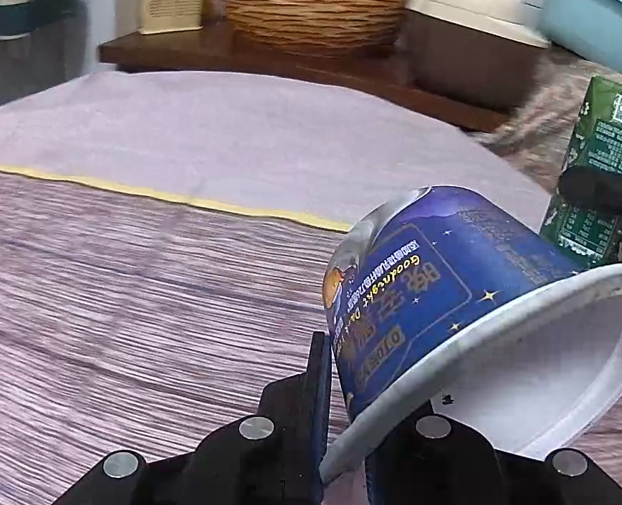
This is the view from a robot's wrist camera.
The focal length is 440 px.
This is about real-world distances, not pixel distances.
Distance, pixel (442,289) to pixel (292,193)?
About 29 centimetres
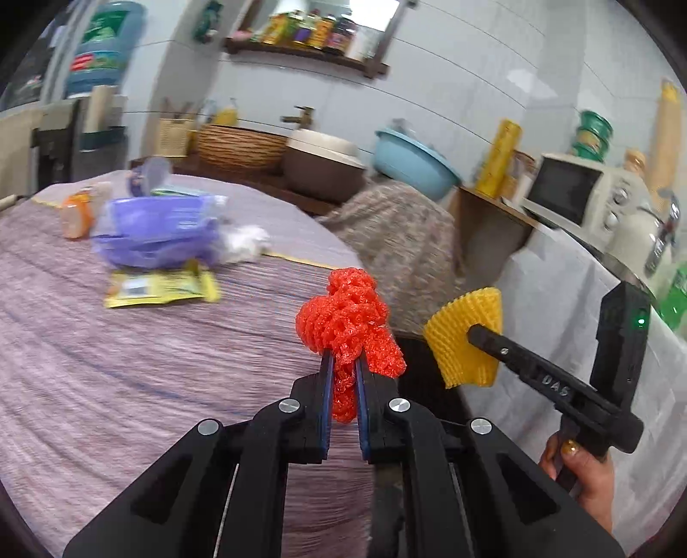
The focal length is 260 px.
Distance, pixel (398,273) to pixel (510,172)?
About 68 centimetres
